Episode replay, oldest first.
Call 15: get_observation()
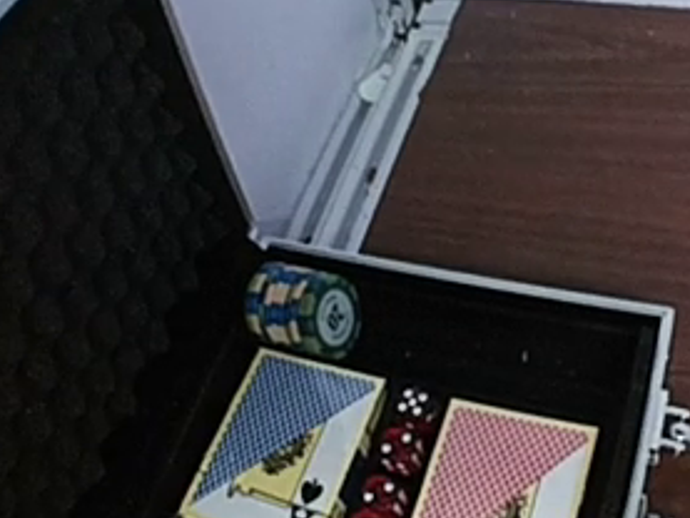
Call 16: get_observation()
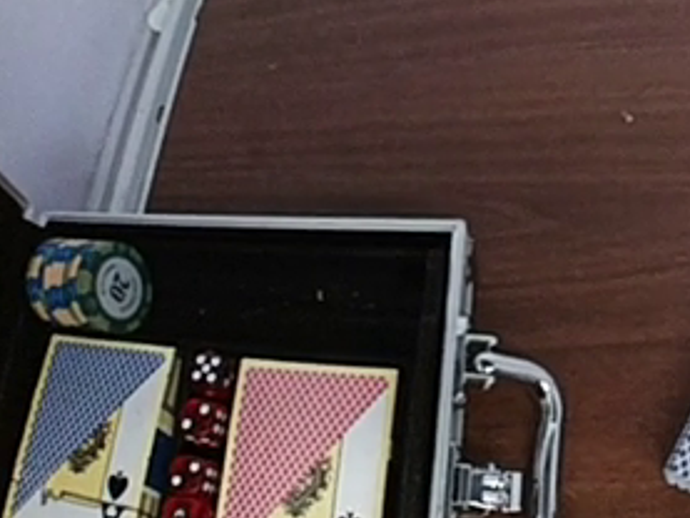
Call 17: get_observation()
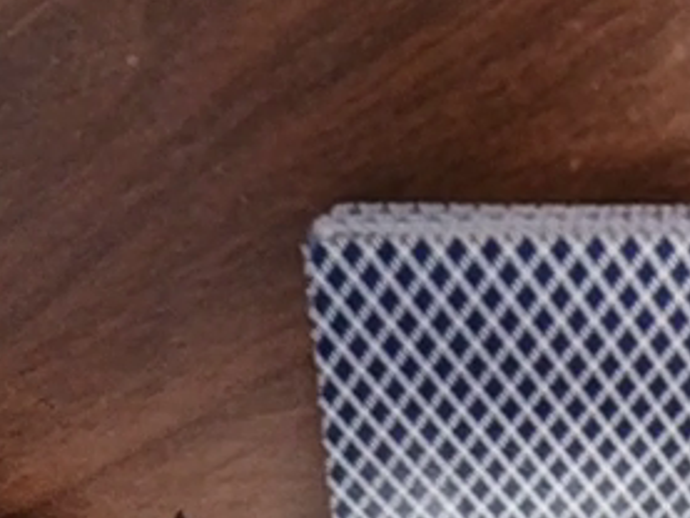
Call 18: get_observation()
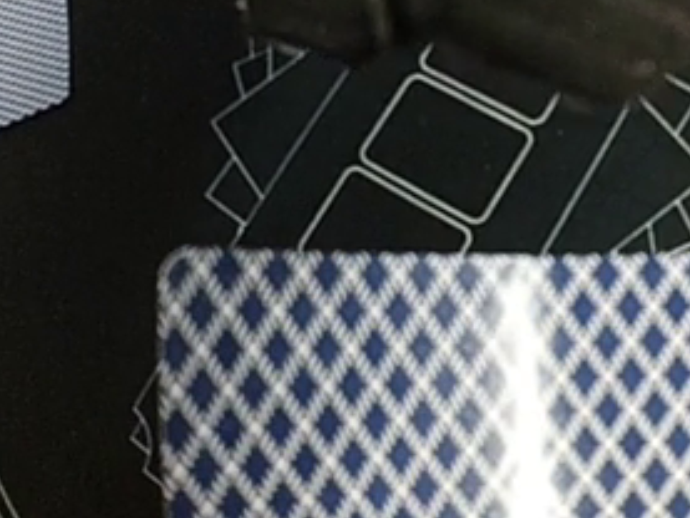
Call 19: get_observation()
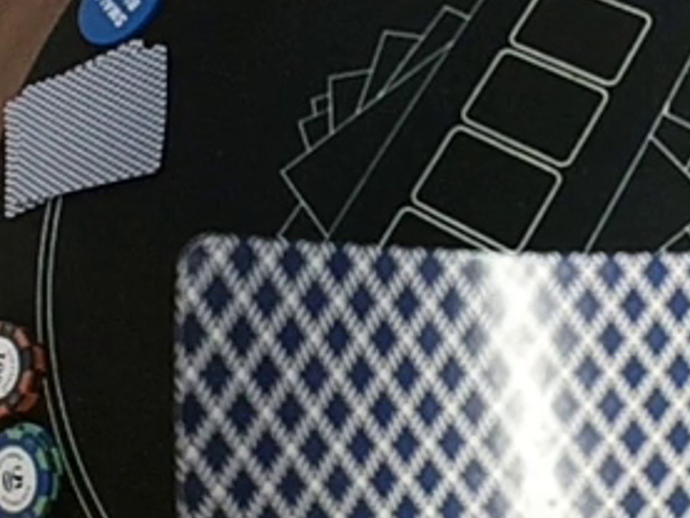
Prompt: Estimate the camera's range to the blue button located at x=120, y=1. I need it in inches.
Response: 15.1in.

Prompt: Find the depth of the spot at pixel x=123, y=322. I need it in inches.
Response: 13.1in.

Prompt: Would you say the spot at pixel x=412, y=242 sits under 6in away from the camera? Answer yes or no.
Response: No.

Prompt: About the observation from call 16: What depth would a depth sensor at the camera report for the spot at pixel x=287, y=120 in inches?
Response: 16.2in.

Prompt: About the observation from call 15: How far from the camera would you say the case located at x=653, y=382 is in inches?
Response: 12.9in.

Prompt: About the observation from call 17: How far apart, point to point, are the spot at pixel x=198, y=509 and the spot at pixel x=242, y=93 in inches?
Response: 2.9in.

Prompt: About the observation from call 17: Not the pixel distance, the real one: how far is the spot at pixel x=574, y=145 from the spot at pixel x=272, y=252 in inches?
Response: 1.9in.

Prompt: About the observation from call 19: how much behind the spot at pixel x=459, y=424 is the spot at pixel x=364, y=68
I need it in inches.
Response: 10.1in.

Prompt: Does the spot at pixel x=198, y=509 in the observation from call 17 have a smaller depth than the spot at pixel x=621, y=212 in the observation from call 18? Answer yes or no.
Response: Yes.

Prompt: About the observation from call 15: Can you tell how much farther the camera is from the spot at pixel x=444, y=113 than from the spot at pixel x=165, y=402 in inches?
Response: 4.8in.

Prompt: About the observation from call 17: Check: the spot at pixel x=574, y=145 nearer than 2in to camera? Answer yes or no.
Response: No.

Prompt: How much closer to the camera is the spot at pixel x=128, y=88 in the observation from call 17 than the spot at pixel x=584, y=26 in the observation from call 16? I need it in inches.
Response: 10.2in.

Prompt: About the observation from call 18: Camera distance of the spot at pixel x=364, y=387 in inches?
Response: 2.6in.

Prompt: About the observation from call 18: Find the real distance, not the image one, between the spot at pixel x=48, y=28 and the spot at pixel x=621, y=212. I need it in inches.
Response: 9.0in.

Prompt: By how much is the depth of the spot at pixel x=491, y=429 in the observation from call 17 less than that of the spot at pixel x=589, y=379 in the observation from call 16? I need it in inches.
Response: 8.0in.

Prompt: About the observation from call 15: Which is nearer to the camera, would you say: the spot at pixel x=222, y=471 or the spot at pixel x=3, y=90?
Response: The spot at pixel x=3, y=90.

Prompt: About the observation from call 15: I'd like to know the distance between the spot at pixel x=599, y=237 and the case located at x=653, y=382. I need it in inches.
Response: 4.2in.

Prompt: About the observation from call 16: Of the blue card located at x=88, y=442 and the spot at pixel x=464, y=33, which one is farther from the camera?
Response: The spot at pixel x=464, y=33.

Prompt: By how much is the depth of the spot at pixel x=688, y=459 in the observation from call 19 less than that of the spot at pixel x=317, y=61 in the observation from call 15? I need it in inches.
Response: 18.8in.

